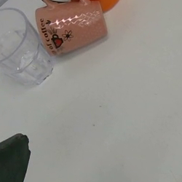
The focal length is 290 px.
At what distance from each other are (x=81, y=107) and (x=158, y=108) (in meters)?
0.107

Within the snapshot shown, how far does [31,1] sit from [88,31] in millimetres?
174

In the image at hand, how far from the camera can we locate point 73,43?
0.403 metres

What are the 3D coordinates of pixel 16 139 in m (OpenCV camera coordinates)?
(-0.035, 0.023, 0.137)

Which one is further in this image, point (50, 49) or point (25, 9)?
point (25, 9)

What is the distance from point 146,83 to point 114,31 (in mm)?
101

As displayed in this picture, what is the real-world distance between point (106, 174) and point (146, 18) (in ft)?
0.747

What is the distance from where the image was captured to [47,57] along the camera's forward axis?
423 millimetres

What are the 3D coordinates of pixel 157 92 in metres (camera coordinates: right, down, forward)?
(0.086, 0.002, 0.365)

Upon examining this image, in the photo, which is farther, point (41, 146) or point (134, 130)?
point (41, 146)

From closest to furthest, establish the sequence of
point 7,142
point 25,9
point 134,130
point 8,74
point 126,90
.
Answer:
1. point 7,142
2. point 134,130
3. point 126,90
4. point 8,74
5. point 25,9

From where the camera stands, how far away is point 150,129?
13.77 inches

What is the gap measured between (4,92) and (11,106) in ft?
0.095

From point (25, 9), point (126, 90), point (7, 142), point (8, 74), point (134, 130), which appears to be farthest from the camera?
point (25, 9)

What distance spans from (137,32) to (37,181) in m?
0.248

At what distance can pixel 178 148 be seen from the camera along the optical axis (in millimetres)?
327

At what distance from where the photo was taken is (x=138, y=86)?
1.240 feet

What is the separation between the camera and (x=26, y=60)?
385 millimetres

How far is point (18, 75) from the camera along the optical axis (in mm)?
406

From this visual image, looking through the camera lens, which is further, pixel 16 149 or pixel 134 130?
pixel 134 130

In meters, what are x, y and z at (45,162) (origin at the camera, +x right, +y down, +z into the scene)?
(-0.061, 0.096, 0.386)

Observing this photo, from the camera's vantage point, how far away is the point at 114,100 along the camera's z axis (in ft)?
1.256

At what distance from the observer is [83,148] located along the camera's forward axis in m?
0.373
